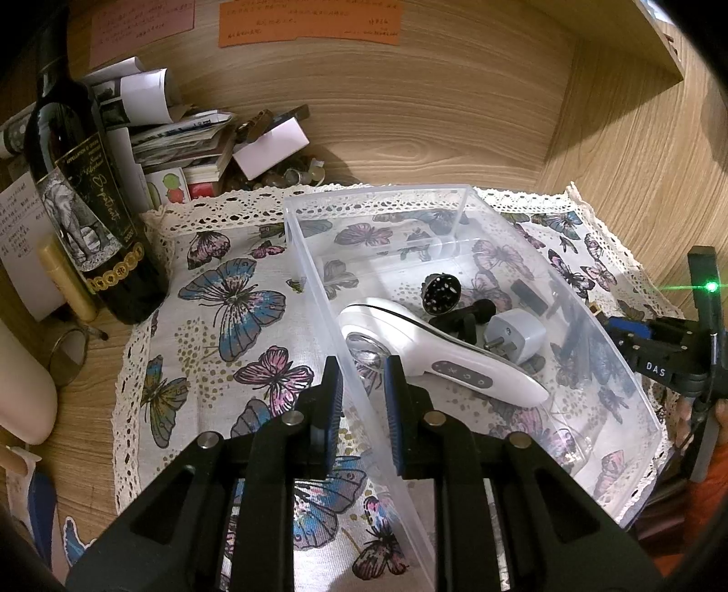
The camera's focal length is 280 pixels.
At what distance from the camera does the grey plug adapter appear, in centimetres? A rough figure will do. Answer "absent" if you can't see it. Answer: Roughly 17 centimeters
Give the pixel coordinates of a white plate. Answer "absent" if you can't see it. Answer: absent
